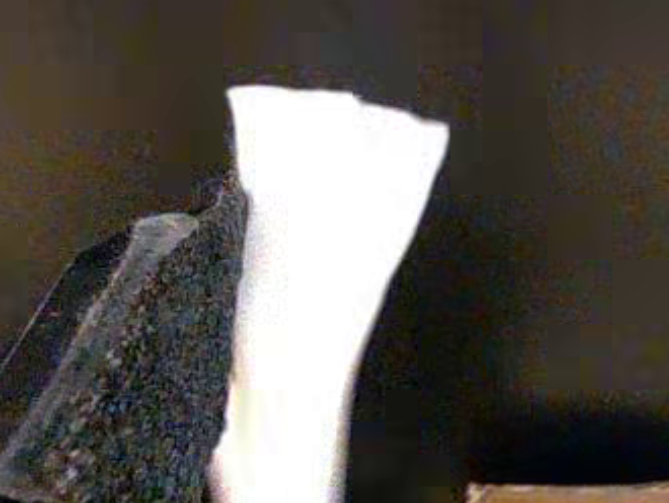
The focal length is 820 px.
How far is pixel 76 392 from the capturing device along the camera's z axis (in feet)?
0.23

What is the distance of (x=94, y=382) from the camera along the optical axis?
0.07 m

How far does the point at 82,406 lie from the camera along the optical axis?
0.224 ft

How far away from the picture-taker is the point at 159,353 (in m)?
0.08

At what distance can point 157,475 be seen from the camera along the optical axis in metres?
0.08

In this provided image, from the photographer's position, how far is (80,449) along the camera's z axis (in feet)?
0.22

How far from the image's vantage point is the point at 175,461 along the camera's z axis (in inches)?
3.42

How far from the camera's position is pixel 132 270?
0.08 m

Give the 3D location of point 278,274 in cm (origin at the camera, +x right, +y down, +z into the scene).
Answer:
(-0.8, 0.3, 11.8)

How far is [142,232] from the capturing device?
86 mm
